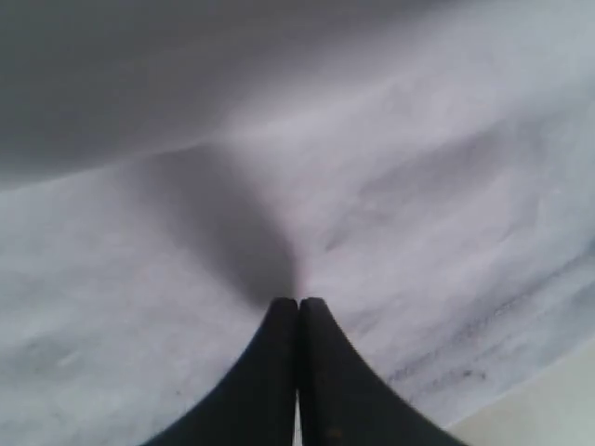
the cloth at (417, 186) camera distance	120 mm.
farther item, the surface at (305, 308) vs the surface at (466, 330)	The surface at (466, 330).
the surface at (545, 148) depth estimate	119 mm.
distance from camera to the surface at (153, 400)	122 mm.
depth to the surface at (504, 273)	130 mm.
